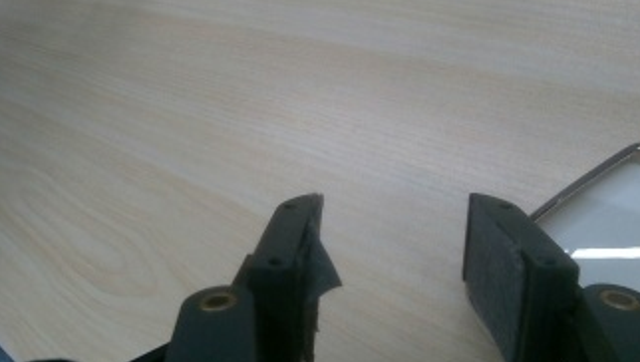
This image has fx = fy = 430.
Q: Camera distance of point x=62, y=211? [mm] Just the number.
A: 235
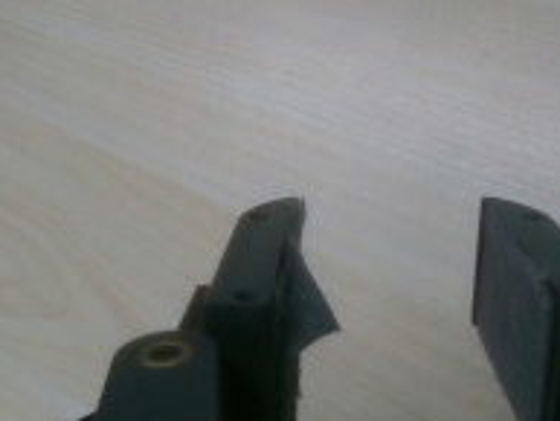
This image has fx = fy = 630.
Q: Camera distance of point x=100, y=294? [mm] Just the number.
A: 193
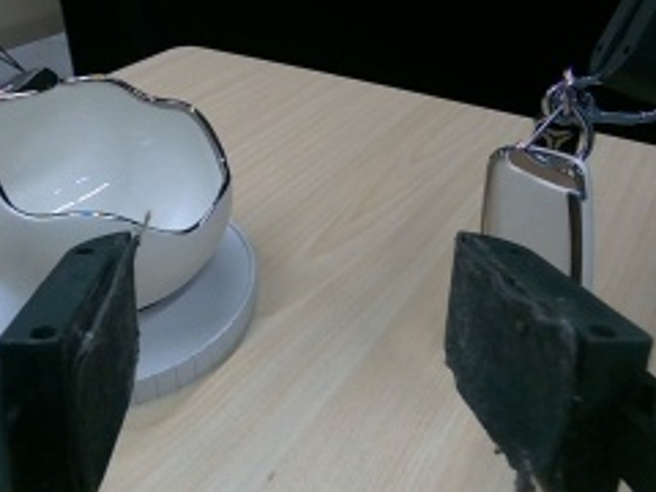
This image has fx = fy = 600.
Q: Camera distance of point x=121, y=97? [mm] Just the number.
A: 314
